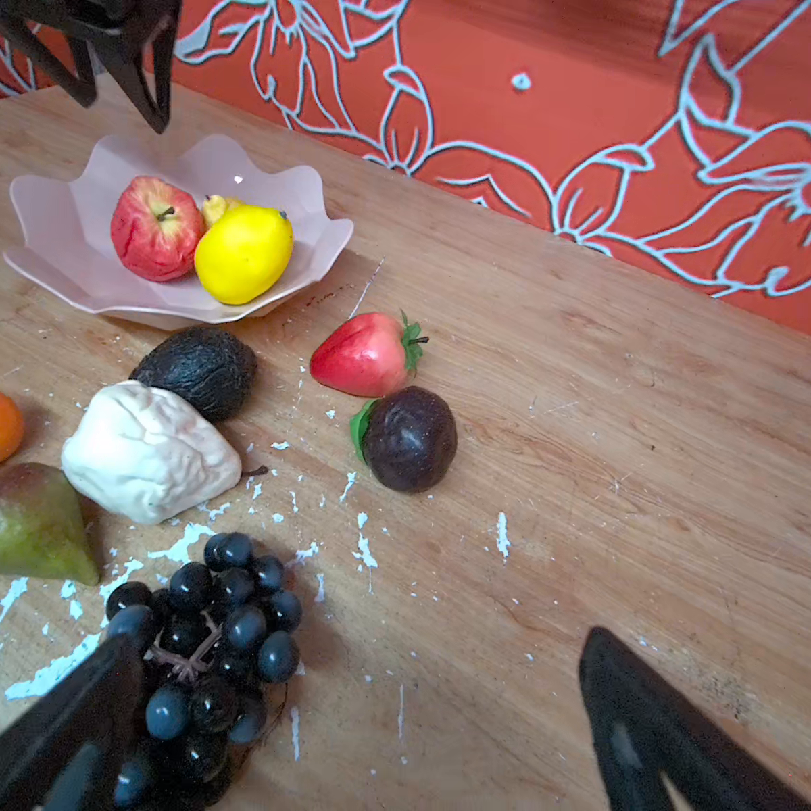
Sorting detections by x descending, would the avocado come after or before an object sitting exactly at the image centre?
after
Tapping the avocado on its right side as the camera sees it: will that move the avocado away from the strawberry at x=361, y=354?
yes
Suppose the image is a map with north at the top. Is the avocado north of the pear?
yes
After a horizontal mirror of the image, is the dark round fruit at x=409, y=439 found to the right or left of the pear?
left
If the pear were shoved sideways into the strawberry at x=361, y=354, which side of the pear would take the hit, left or right, as the camera sees it?
right
If two balls were rolled at equal speed straight from the camera, one to the pear and one to the strawberry at x=361, y=354, which object would be hit first, the strawberry at x=361, y=354 or the pear?
the pear
